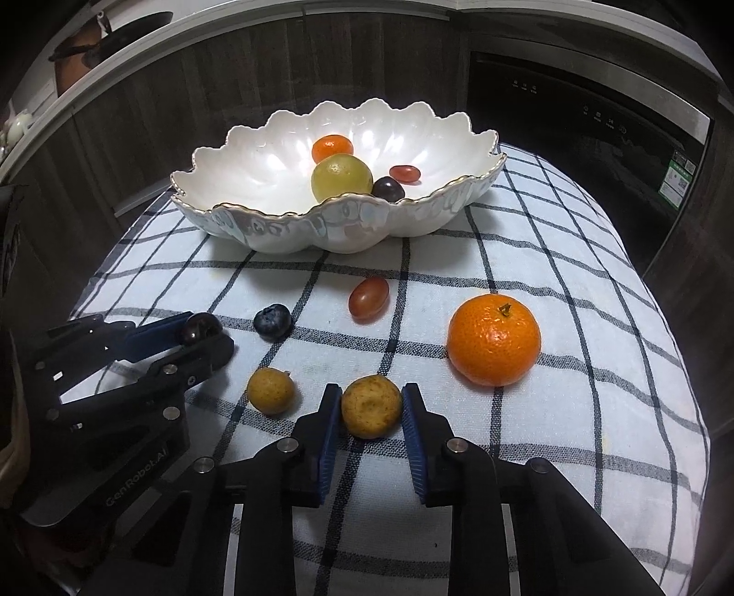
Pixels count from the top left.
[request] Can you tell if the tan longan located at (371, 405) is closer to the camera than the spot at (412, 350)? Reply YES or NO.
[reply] YES
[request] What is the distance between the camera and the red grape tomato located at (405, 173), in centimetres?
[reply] about 23.8 cm
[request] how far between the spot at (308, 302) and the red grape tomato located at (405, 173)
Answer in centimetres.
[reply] about 15.9 cm
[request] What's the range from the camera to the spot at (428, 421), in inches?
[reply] about 3.5 in
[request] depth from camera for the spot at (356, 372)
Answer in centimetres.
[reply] about 13.9 cm
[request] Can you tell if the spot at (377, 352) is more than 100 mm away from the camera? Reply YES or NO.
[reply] YES
